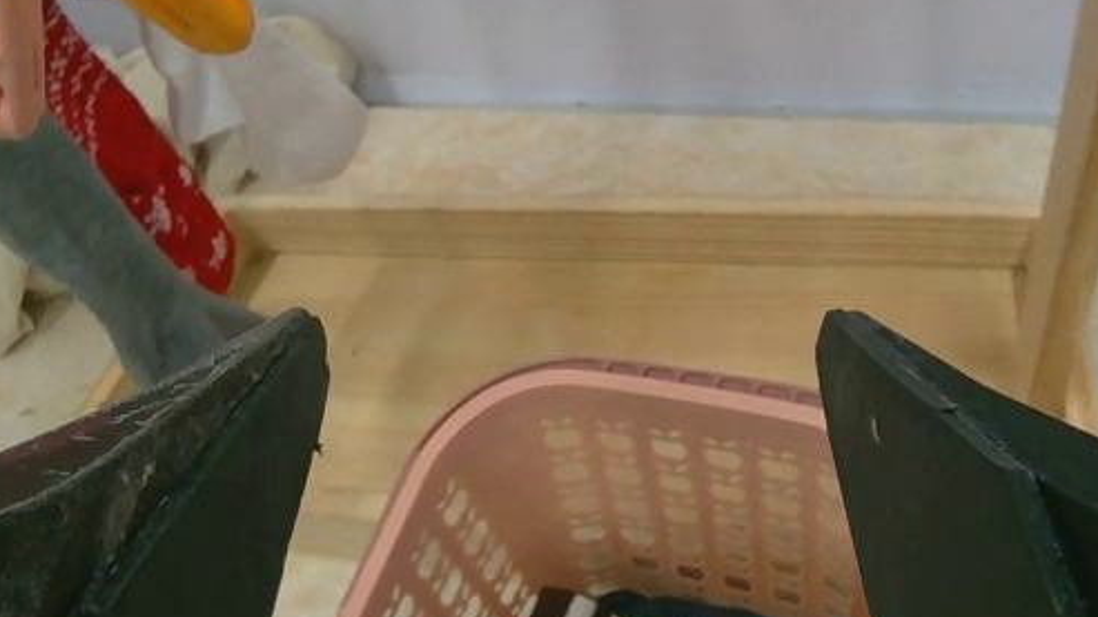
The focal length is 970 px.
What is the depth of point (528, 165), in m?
0.75
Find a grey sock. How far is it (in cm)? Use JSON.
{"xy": [27, 185], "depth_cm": 34.8}
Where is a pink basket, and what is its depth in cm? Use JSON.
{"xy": [611, 475], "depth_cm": 40.5}
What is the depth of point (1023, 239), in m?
0.57
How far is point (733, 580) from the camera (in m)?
0.43
